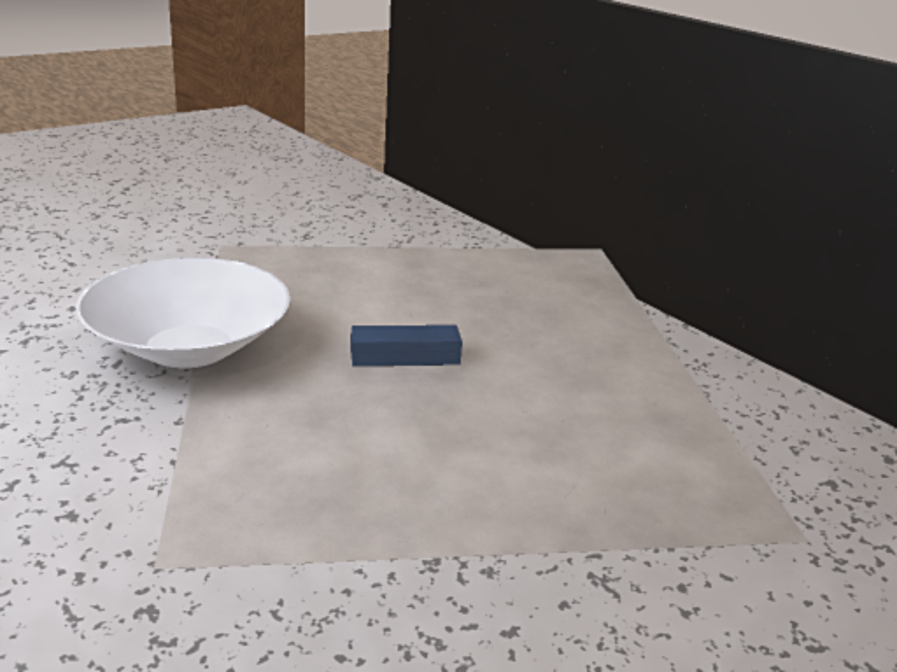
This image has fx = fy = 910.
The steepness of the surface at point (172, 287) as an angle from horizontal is 42°.
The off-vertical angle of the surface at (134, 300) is 48°.
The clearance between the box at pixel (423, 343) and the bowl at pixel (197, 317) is 5.1cm.
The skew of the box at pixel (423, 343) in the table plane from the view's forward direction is 79°.
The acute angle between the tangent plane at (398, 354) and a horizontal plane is 90°.
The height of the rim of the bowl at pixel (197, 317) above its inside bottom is 3.9cm.
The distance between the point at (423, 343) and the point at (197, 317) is 18.9cm.
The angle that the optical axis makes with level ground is 28°.
